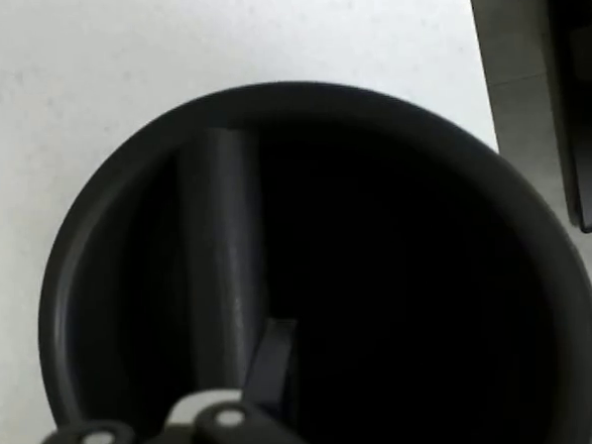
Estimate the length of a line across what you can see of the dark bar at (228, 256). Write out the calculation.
True span ≈ 2.4 cm
Edge pixels: (185, 260), (265, 254)
Span in the image = √((265 - 185)² + (260 - 254)²) = 80 px
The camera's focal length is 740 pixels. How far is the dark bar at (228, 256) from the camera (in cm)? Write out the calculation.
Distance from the camera = focal length · true span / span in the image = 740 · 2.4 / 80 = 22.2 cm
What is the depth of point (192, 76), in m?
0.36
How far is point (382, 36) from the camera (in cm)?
36.1
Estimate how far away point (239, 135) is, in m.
0.22
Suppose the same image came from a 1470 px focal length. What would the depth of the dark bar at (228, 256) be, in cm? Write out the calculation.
Distance from the camera = focal length · true span / span in the image = 1470 · 2.4 / 80 = 44.1 cm
